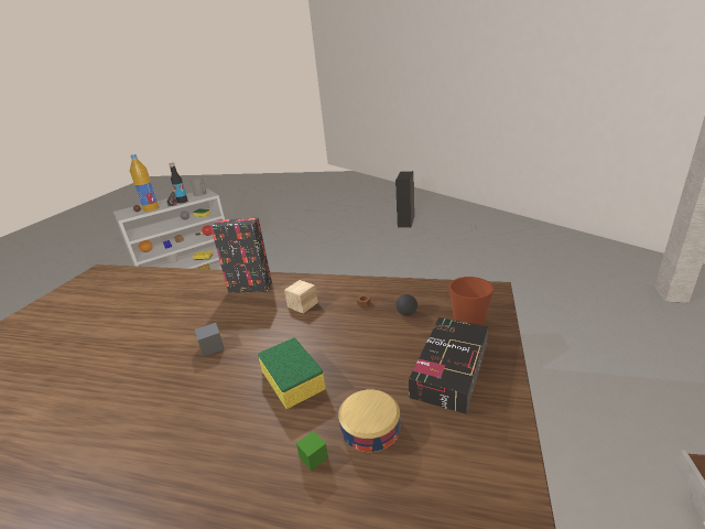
* **which nearer the can seen at (369,420) vs the box seen at (241,255):** the can
* **more distant: the sponge seen at (291,373) or the ball seen at (407,304):** the ball
* **the spot at pixel (173,287) z-depth:** 100.1 cm
* **distance from the box seen at (241,255) to the ball seen at (407,304):** 38.8 cm
